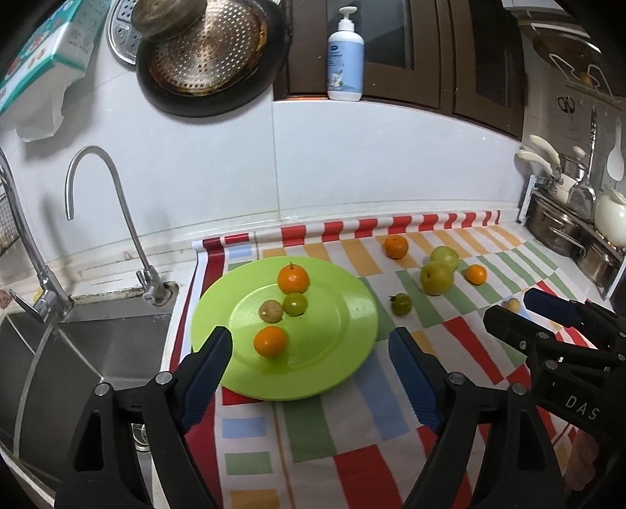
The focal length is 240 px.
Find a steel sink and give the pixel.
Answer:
(59, 352)

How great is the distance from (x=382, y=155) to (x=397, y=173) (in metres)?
0.049

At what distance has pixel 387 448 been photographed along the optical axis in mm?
158

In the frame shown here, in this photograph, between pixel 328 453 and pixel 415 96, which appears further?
pixel 415 96

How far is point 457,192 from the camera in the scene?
18.06 inches

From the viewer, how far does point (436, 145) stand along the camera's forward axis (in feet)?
1.263

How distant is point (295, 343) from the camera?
0.255m

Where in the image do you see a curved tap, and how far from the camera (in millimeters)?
[118, 187], 224 millimeters

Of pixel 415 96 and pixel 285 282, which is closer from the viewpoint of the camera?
pixel 285 282

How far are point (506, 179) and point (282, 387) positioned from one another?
71.6 centimetres

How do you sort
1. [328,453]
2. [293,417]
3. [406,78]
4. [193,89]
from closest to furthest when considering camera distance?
[328,453] < [293,417] < [193,89] < [406,78]

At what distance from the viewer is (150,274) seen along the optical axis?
0.309 metres

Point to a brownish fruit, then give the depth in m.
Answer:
(271,311), 0.267 m

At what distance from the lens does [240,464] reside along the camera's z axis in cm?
14.7

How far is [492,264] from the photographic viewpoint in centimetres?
36.9

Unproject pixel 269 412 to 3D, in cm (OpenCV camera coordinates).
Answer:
(-3.8, 13.7, 19.2)

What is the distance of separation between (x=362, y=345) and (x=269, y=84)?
365mm

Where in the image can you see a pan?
(207, 55)

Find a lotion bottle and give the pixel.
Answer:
[345,55]

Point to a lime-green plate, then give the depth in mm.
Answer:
[344,333], 260 mm

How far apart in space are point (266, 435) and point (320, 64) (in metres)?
0.535

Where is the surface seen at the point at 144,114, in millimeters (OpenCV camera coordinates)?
(-256, -233, 249)

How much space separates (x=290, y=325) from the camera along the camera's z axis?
276mm
